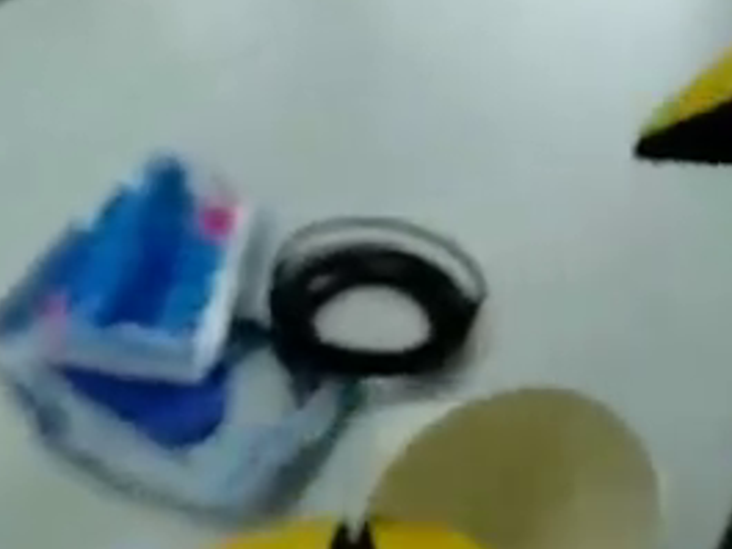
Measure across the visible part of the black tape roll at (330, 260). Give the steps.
Real size ≈ 11.6 cm
Opposite edges: (269, 297), (484, 297)
Apparent size = 484 - 269 = 215 px
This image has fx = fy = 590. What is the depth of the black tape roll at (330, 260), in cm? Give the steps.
Distance = focal length × real size / apparent size = 590 × 11.6 / 215 = 31.8 cm
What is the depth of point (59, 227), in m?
0.396
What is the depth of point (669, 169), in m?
0.409
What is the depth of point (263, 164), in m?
0.433
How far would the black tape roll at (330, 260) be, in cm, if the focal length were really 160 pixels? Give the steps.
Distance = focal length × real size / apparent size = 160 × 11.6 / 215 = 8.6 cm
